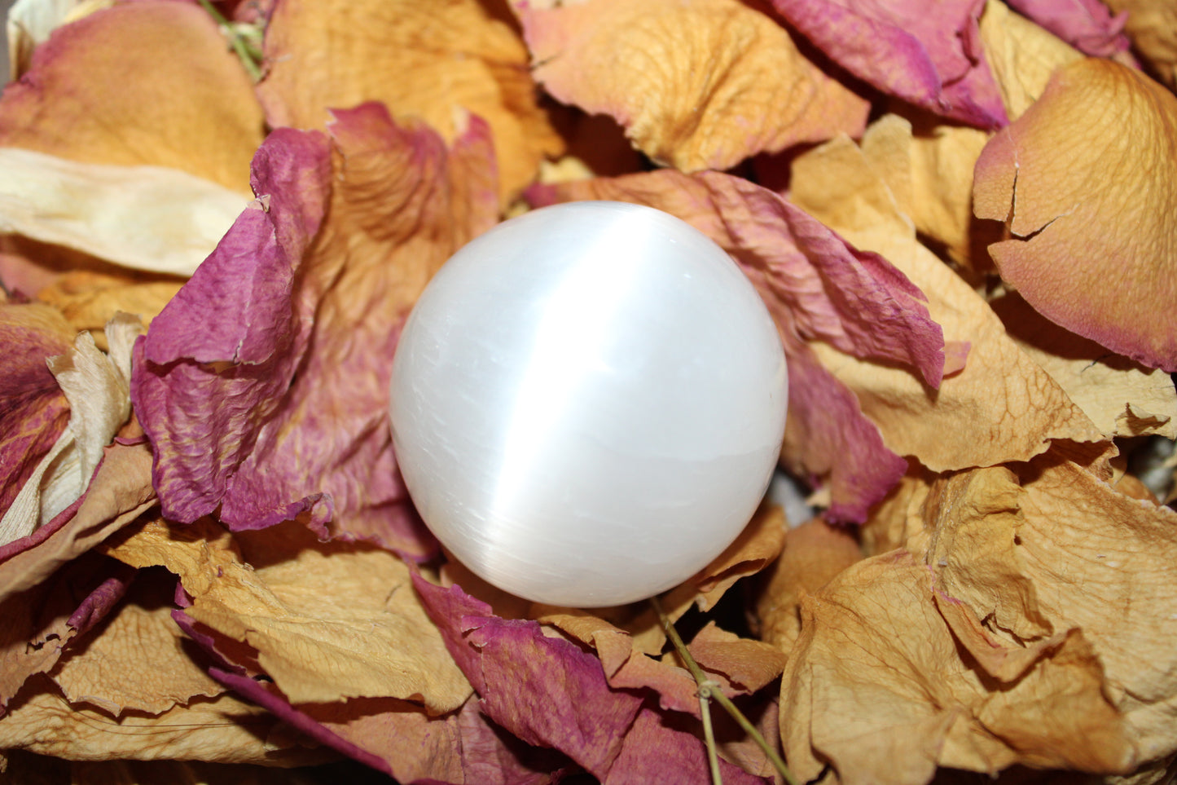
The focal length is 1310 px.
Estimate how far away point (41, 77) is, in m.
0.14
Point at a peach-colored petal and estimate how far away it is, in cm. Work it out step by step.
Position in the image: (960, 317)
Edge pixels: (810, 152), (1017, 459)
Apparent size = √((1017 - 810)² + (459 - 152)²) = 370 px
Physical size ≈ 3.9 cm
Depth = focal length × physical size / apparent size = 1310 × 3.9 / 370 = 13.8 cm
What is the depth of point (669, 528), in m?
0.12
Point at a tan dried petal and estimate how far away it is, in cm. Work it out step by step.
Position in the image: (311, 610)
Edge pixels: (138, 533), (470, 689)
Apparent size = √((470 - 138)² + (689 - 533)²) = 367 px
Physical size ≈ 3.8 cm
Depth = focal length × physical size / apparent size = 1310 × 3.8 / 367 = 13.6 cm
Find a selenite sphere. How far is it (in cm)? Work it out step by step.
Position in the image: (589, 403)
Edge pixels: (518, 594), (659, 212)
Apparent size = √((659 - 518)² + (594 - 212)²) = 407 px
Physical size ≈ 3.8 cm
Depth = focal length × physical size / apparent size = 1310 × 3.8 / 407 = 12.2 cm
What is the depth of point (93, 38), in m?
0.15
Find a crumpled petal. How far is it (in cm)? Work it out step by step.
Position in the image: (309, 330)
Edge pixels: (220, 518), (411, 125)
Apparent size = √((411 - 220)² + (518 - 125)²) = 437 px
Physical size ≈ 4.7 cm
Depth = focal length × physical size / apparent size = 1310 × 4.7 / 437 = 14.1 cm
